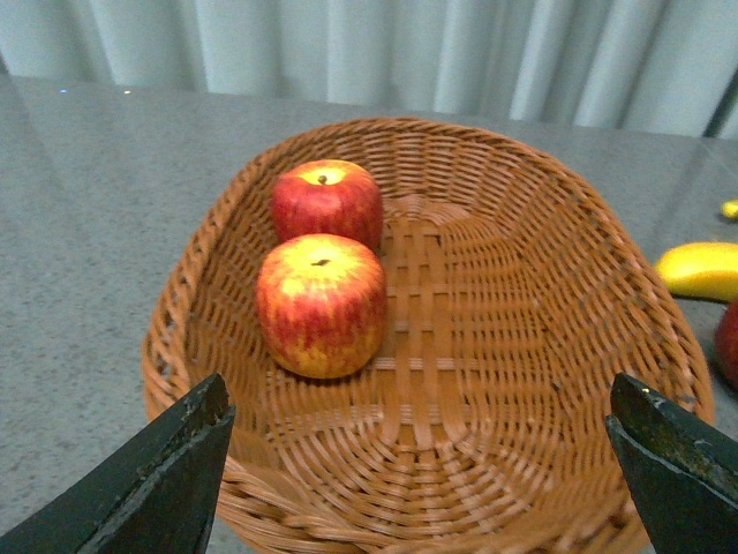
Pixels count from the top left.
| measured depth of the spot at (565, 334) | 263 mm. |
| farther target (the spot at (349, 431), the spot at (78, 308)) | The spot at (78, 308). |
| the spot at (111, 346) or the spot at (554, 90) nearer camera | The spot at (111, 346). |
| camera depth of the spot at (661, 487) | 83 mm. |
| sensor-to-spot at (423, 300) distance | 296 mm. |
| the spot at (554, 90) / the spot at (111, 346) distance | 579 mm. |
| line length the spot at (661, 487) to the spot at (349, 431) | 156 mm. |
